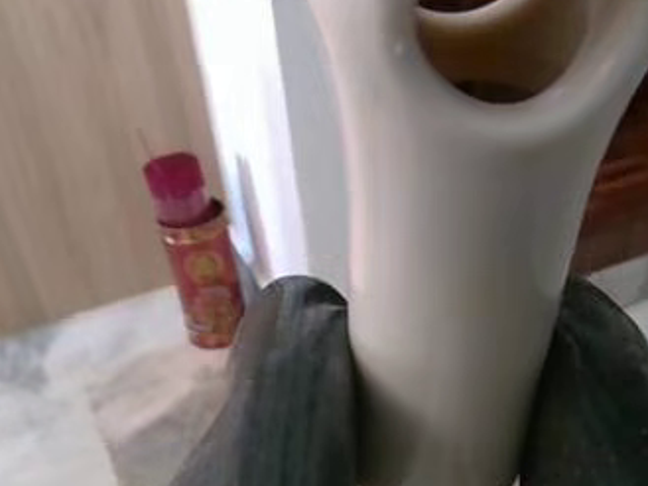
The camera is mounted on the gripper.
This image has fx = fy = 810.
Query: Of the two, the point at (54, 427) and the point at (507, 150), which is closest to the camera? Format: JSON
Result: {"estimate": "point at (507, 150)"}
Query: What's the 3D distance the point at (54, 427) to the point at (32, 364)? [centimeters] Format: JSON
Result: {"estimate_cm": 16.3}
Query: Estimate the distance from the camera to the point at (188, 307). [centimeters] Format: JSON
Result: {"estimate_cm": 123.5}
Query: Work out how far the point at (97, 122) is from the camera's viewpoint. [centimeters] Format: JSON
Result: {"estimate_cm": 123.4}
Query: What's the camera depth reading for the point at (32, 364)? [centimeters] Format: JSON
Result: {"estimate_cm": 128.4}
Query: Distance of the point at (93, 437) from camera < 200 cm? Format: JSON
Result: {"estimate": true}
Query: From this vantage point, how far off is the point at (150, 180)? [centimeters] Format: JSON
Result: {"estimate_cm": 113.4}
